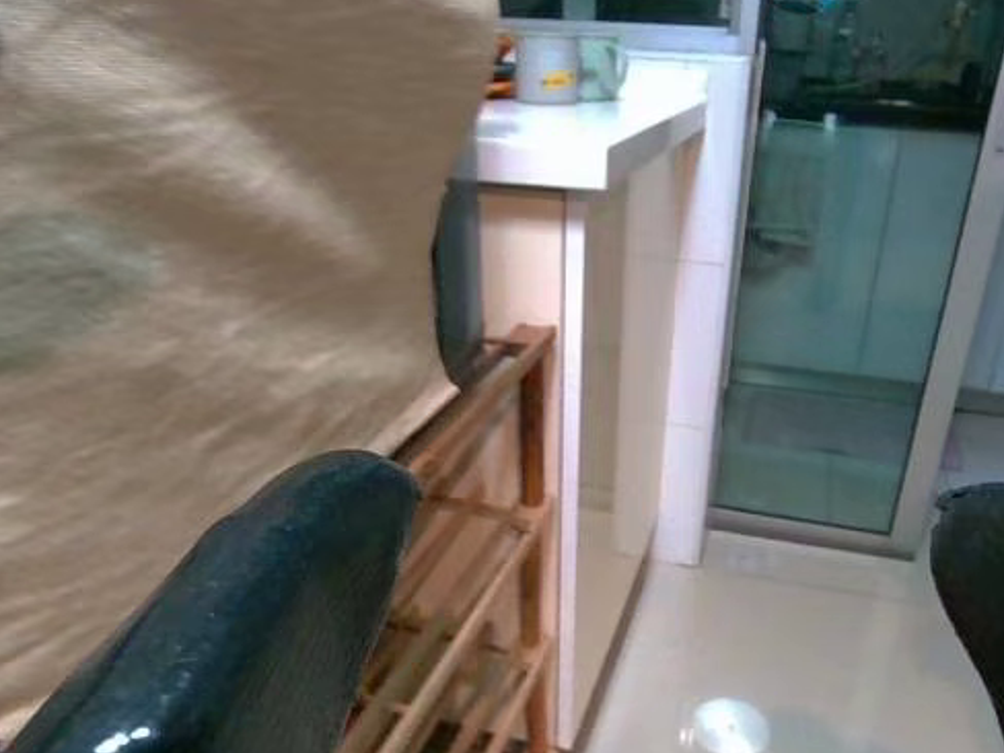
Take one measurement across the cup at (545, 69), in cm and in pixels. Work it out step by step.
Actual size ≈ 7.0 cm
Endpoints: (517, 69), (579, 69)
Size in pixels = 579 − 517 = 62 px
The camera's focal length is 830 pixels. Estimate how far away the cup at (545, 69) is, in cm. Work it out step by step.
Distance = focal length × actual size / size in pixels = 830 × 7.0 / 62 = 93.7 cm
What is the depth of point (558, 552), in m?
0.840
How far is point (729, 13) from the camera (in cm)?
101.7
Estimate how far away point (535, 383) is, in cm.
74.6
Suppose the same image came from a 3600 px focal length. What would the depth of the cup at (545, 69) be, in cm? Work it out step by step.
Distance = focal length × actual size / size in pixels = 3600 × 7.0 / 62 = 406.5 cm
